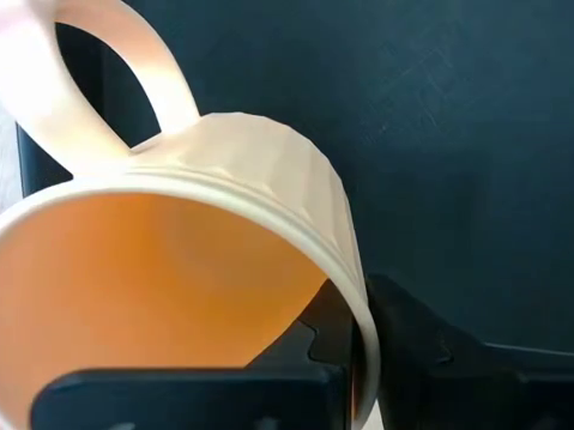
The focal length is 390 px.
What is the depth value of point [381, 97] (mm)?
Point [381, 97] has a depth from the camera of 184 millimetres.
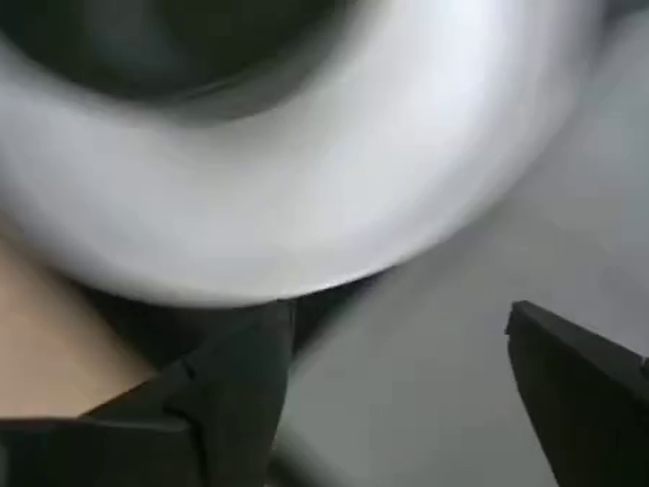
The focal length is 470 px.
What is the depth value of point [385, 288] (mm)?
Point [385, 288] has a depth from the camera of 193 millimetres.
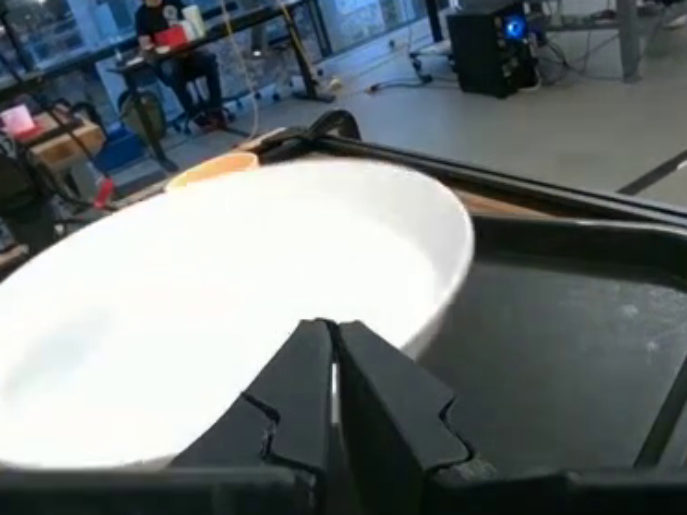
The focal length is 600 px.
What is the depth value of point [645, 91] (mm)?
Point [645, 91] has a depth from the camera of 2892 millimetres.
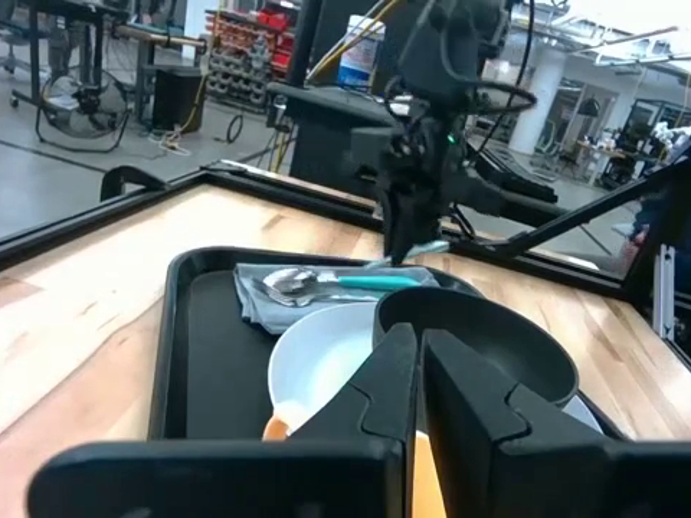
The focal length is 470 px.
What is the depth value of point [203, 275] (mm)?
Point [203, 275] has a depth from the camera of 494 millimetres.
